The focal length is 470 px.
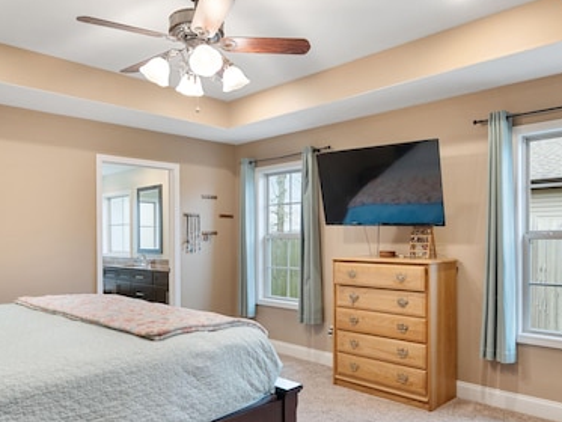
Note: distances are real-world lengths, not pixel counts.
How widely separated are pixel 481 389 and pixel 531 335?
55cm

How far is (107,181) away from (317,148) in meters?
3.96

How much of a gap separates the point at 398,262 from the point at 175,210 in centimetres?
248

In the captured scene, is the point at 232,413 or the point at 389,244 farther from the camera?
the point at 389,244

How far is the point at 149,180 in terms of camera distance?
6.42 meters

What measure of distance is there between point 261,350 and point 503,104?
99.0 inches

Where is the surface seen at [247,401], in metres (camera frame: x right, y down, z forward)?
(-0.15, 0.89, 2.14)

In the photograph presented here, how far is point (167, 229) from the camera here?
4.96 m

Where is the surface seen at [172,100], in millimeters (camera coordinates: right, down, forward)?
(-986, -999, 4370)

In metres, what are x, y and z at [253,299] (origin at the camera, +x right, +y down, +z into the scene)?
(-0.30, 0.98, 5.17)

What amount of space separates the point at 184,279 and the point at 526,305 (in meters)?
3.22

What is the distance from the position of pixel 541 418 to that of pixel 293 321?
2.42 metres

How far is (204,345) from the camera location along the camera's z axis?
6.76ft

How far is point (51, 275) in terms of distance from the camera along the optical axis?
4.05 m

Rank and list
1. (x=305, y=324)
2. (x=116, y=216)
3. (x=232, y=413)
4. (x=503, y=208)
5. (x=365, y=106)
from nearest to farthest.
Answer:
(x=232, y=413), (x=503, y=208), (x=365, y=106), (x=305, y=324), (x=116, y=216)

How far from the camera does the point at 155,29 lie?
125 inches

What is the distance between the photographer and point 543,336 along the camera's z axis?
10.5 feet

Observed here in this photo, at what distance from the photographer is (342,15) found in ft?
9.87

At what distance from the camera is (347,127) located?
14.6 feet

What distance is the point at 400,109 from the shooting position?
4062 millimetres

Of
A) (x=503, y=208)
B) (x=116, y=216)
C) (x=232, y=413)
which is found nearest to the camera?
(x=232, y=413)

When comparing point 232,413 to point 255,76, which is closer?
point 232,413
